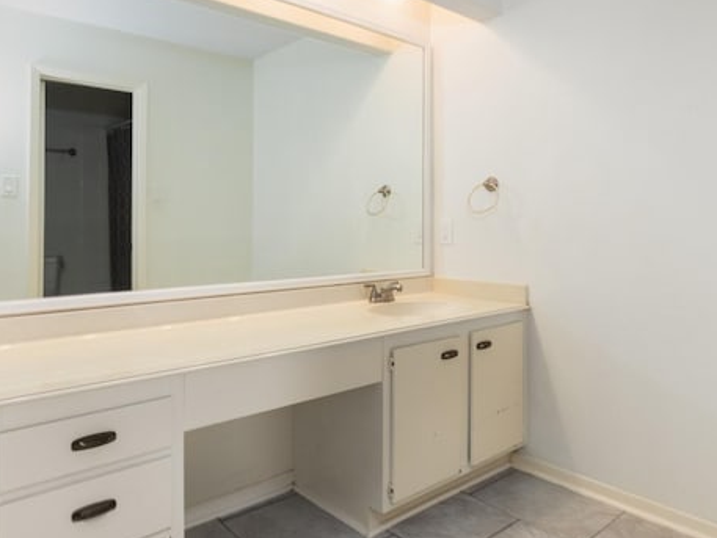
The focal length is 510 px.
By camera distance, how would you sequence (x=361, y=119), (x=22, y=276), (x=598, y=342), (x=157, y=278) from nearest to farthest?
(x=22, y=276) < (x=157, y=278) < (x=598, y=342) < (x=361, y=119)

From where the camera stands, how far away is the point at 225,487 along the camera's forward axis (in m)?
2.08

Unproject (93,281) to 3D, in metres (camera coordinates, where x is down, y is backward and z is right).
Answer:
(0.04, -1.72, -0.92)

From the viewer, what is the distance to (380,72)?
8.89 feet

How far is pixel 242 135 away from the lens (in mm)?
2271

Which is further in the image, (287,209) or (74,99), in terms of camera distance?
(287,209)

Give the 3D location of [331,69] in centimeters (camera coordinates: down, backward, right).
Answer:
(-101, -254, -14)

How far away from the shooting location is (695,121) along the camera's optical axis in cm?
198

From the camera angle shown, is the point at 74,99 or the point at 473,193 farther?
the point at 473,193

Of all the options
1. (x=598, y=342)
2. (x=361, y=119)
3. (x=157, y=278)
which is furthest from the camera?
(x=361, y=119)

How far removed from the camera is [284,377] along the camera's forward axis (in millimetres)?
1587

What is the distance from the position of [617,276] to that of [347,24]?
5.46 feet

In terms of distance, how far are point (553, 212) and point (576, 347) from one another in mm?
613

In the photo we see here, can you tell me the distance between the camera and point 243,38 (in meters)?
2.15

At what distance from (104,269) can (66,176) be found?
13.6 inches

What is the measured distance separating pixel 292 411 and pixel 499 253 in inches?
49.5

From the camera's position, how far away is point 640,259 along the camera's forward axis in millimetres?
2148

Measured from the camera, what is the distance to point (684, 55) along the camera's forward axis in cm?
200

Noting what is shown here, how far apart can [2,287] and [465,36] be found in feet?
7.75

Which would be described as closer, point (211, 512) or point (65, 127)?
point (65, 127)

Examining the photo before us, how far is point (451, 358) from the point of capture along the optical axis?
211 centimetres

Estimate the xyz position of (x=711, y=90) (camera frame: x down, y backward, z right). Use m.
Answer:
(-0.65, -1.94, 1.28)

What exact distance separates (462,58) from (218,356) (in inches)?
80.4
